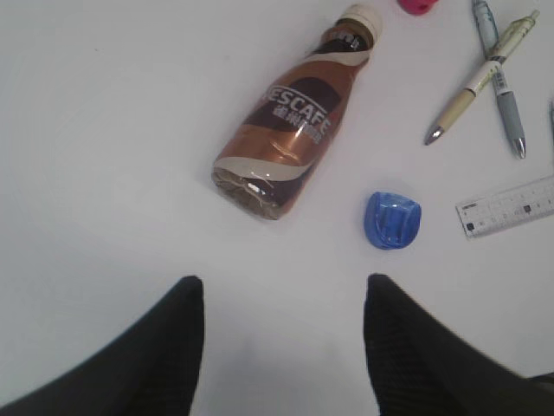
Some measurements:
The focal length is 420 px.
The range from the camera to the blue pencil sharpener is 302 mm.
The span of the blue pencil sharpener from edge to edge is 38 mm.
